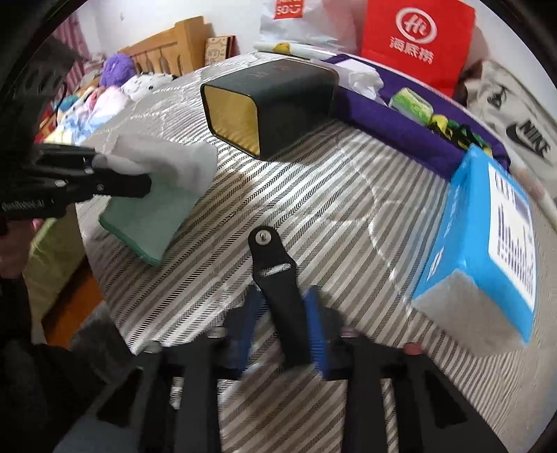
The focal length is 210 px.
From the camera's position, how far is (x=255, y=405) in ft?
0.308

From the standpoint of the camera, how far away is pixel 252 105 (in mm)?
135

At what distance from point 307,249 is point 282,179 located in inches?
2.55

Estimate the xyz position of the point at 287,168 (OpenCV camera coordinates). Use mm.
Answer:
(4, -58, 177)

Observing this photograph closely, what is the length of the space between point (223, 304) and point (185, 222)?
70 mm

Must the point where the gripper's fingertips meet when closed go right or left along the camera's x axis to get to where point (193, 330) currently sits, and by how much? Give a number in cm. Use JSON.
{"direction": "left", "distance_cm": 5.6}

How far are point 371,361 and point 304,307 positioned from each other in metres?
0.064

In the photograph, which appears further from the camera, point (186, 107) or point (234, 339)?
point (186, 107)

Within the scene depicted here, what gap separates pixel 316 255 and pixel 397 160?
0.141m

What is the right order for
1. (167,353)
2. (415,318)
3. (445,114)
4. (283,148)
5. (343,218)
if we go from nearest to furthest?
(167,353), (415,318), (343,218), (283,148), (445,114)

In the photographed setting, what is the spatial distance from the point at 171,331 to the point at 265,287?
0.225 ft

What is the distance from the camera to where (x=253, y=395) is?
0.319 feet

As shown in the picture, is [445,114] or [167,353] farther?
[445,114]

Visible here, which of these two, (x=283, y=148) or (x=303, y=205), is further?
(x=283, y=148)

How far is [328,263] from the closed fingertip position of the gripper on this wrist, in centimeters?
3.5

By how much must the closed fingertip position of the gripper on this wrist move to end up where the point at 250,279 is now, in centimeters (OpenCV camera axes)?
(-2.1, -1.0, 0.2)

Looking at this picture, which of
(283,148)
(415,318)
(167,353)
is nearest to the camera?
(167,353)

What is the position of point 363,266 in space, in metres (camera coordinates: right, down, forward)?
(0.054, 0.020, 0.135)

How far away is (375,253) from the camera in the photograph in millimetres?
140

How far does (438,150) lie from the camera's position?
6.40 inches

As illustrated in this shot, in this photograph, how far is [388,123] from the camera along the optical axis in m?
0.181

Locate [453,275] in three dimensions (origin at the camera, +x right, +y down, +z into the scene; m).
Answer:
(0.080, 0.018, 0.077)

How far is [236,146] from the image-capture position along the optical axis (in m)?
0.189

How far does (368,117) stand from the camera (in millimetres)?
191

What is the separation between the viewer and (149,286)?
126mm

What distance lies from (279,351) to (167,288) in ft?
0.273

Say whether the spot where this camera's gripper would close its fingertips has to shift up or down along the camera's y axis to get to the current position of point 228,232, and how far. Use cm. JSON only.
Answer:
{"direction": "up", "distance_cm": 4.0}
